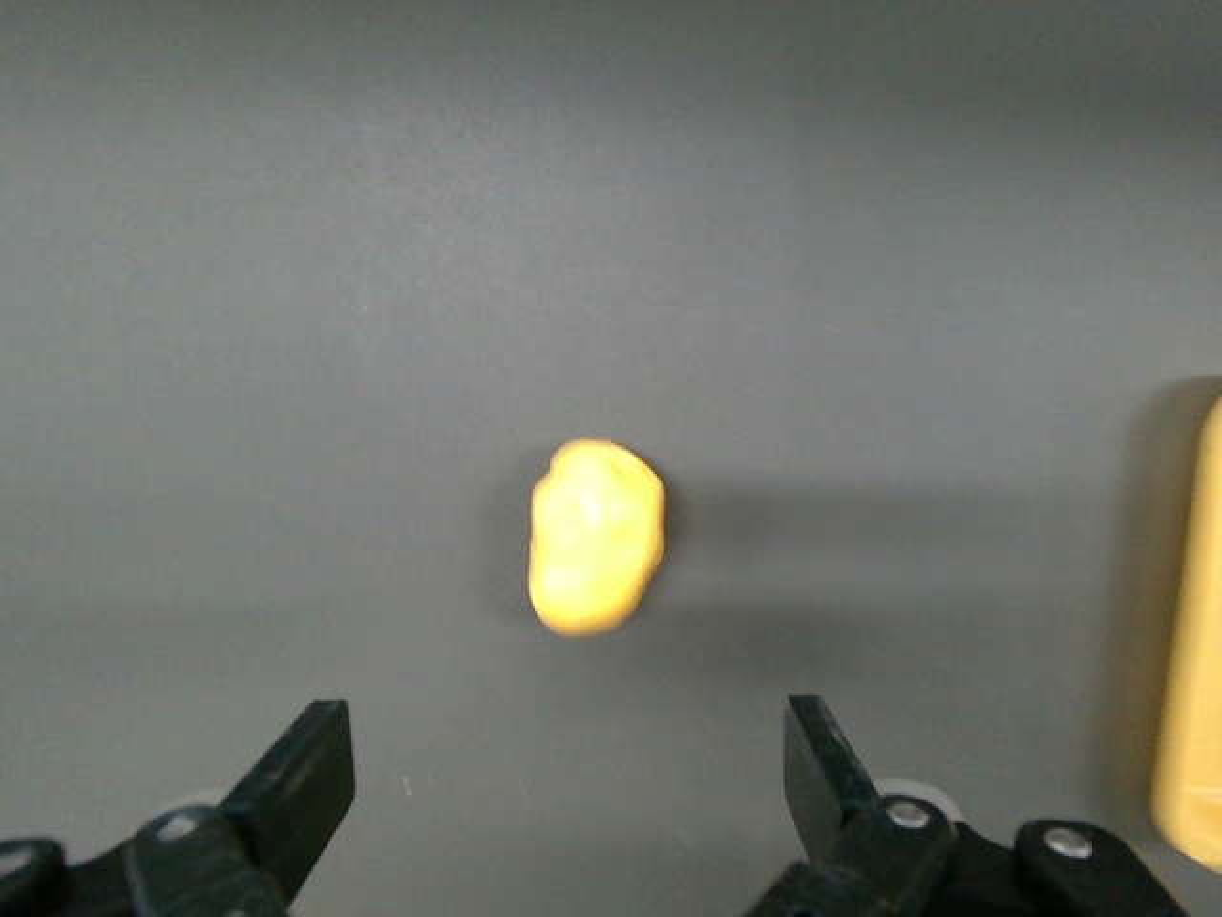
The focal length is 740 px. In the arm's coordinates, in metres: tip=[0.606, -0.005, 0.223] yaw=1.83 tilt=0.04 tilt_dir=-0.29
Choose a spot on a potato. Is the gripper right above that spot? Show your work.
Potato: at (598, 537)
Going straight down, the gripper lands at: (602, 556)
Offset right in the picture ≈ -0.002 m
Offset up in the picture ≈ 0.009 m
Picture right, in the arm's axes = (cos(yaw), sin(yaw)) = (cos(1.83), sin(1.83)) = (-0.256, 0.967)
Picture up, in the arm's axes = (-sin(yaw), cos(yaw)) = (-0.967, -0.256)
Move = offset right * picture right + offset up * picture up = -0.002 * (-0.256, 0.967) + 0.009 * (-0.967, -0.256) = (-0.008, -0.004) m
Goal = tip + move = (0.606, -0.005) + (-0.008, -0.004) = (0.598, -0.009) m
Distance to move = sqrt((-0.008)^2 + (-0.004)^2) = 0.009 m
Lined up (within 0.02 m)? 0.009 < 0.02, so yes
